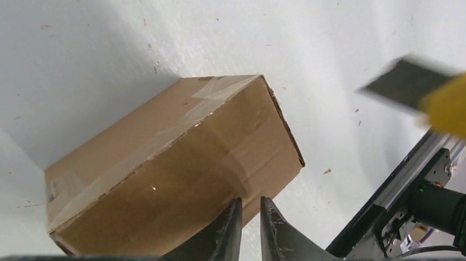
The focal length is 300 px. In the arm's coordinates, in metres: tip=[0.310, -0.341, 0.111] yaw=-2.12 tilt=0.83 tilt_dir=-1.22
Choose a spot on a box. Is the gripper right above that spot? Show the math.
Box: at (210, 142)
Spot straight below the gripper: (244, 195)
Offset right in the picture: about -0.017 m
Offset up in the picture: about 0.028 m
Picture right, in the arm's axes = (cos(yaw), sin(yaw)) = (cos(-2.12), sin(-2.12)) = (-0.522, -0.853)
Picture up, in the arm's axes = (-sin(yaw), cos(yaw)) = (0.853, -0.522)
Move = offset right * picture right + offset up * picture up = -0.017 * (-0.522, -0.853) + 0.028 * (0.853, -0.522) = (0.033, 0.000) m
Target = tip + move = (0.310, -0.341) + (0.033, 0.000) = (0.343, -0.341) m
Length of the move = sqrt(0.033^2 + 0.000^2) = 0.033 m
Lined up (within 0.02 m)? 0.033 >= 0.02, so no
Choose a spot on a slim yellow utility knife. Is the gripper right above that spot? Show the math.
Slim yellow utility knife: at (458, 102)
Spot straight below the gripper: (244, 195)
Offset right in the picture: about 0.024 m
Offset up in the picture: about 0.049 m
Picture right, in the arm's axes = (cos(yaw), sin(yaw)) = (cos(-2.12), sin(-2.12)) = (-0.522, -0.853)
Picture up, in the arm's axes = (-sin(yaw), cos(yaw)) = (0.853, -0.522)
Move = offset right * picture right + offset up * picture up = 0.024 * (-0.522, -0.853) + 0.049 * (0.853, -0.522) = (0.029, -0.046) m
Target = tip + move = (0.310, -0.341) + (0.029, -0.046) = (0.339, -0.387) m
Length of the move = sqrt(0.029^2 + (-0.046)^2) = 0.054 m
Lined up (within 0.02 m)? 0.054 >= 0.02, so no
